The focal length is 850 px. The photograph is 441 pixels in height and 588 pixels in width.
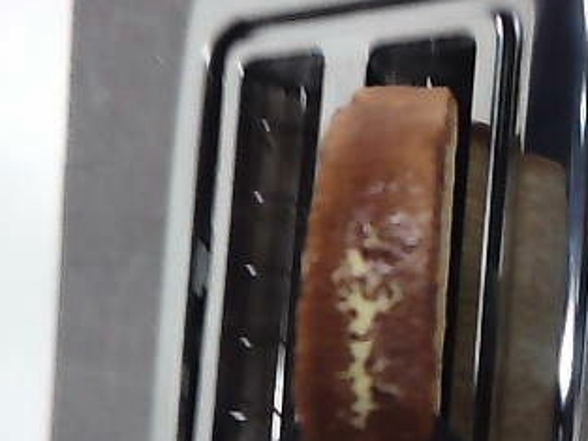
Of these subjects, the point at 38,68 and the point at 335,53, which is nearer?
the point at 335,53

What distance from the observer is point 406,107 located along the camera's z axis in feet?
0.364

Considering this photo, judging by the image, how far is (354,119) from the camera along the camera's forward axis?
0.110m

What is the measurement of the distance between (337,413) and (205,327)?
0.645ft

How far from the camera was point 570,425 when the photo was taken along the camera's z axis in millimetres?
200

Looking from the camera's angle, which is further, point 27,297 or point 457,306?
point 27,297

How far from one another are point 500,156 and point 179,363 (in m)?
0.140

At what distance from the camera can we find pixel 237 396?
29.0 centimetres

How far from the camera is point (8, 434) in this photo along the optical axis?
2.099 ft

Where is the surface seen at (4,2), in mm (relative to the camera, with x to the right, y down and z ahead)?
(-207, -157, 647)

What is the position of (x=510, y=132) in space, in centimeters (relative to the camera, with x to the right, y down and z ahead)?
(5.5, -2.2, 21.3)

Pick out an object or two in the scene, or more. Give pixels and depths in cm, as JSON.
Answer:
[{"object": "slice", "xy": [380, 289], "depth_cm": 9.7}]

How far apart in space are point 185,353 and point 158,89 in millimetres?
339

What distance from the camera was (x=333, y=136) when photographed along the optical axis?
0.109 metres

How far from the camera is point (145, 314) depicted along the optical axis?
1.961 ft

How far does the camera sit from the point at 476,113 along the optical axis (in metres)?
0.220

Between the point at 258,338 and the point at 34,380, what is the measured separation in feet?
1.343

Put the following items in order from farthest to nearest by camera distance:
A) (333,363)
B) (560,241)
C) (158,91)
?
(158,91) > (560,241) > (333,363)
